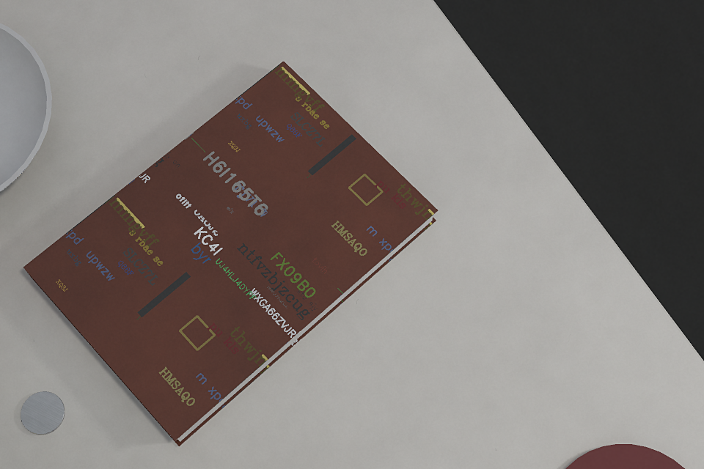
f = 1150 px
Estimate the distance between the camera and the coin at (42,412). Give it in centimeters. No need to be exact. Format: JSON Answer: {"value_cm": 64}
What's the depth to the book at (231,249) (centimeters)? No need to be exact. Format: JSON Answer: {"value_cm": 66}
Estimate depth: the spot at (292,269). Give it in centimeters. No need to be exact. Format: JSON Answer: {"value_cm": 66}
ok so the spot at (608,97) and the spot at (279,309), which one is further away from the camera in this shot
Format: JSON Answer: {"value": "spot at (608,97)"}
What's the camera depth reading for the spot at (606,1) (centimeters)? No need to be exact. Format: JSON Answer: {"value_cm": 107}
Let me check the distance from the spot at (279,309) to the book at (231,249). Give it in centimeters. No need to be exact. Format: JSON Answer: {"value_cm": 5}
